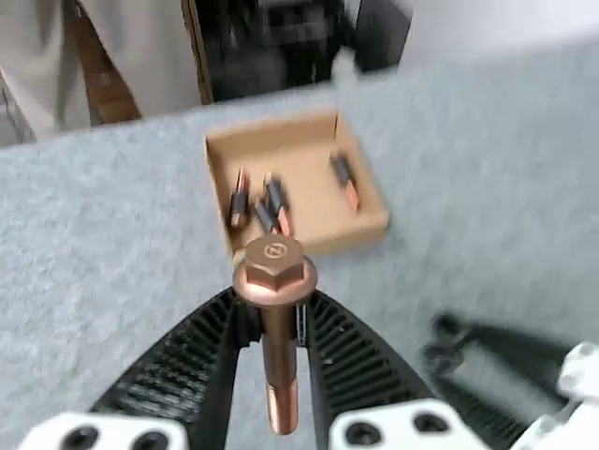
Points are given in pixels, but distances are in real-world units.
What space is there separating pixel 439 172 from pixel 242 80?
1215 mm

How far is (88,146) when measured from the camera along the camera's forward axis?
1.806ft

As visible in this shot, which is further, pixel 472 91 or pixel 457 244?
pixel 472 91

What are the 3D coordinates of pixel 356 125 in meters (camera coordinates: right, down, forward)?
(0.088, -0.122, 0.548)

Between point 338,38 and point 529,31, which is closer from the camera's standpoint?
point 529,31

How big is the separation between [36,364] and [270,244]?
1.219ft

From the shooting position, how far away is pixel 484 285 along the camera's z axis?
0.416 m

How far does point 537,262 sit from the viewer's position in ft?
1.404

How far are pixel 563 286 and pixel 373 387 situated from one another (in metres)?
0.409

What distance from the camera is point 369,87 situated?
58.3 centimetres

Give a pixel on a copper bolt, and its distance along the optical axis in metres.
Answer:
(274, 348), 0.130 metres

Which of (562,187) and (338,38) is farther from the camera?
(338,38)

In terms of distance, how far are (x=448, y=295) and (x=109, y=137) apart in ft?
1.480

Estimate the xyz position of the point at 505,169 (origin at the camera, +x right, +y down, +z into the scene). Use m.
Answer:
(0.254, -0.059, 0.496)

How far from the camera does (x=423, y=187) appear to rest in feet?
1.599

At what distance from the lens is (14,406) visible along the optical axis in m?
0.370

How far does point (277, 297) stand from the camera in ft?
0.383

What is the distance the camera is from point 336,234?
0.438 m
